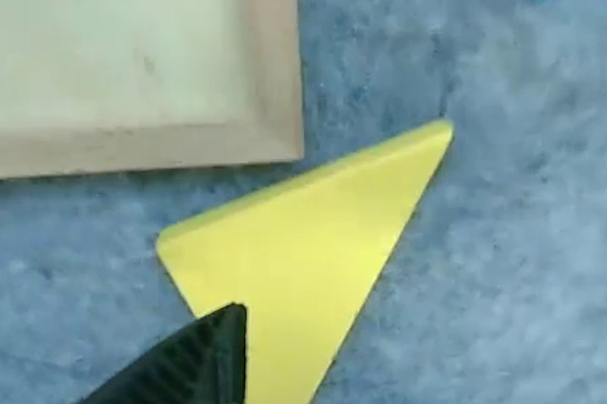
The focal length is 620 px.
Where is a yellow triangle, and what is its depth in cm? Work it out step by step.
Pixel: (295, 251)
Edge pixels: (220, 208), (369, 289)
Size in the image = √((369 - 220)² + (289 - 208)²) = 170 px
True size ≈ 3.8 cm
Depth = focal length · true size / size in the image = 620 · 3.8 / 170 = 13.9 cm
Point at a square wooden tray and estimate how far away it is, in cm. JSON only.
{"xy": [88, 25], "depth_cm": 12.1}
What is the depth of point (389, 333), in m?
0.154
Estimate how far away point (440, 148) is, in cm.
12.6
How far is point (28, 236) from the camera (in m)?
0.143
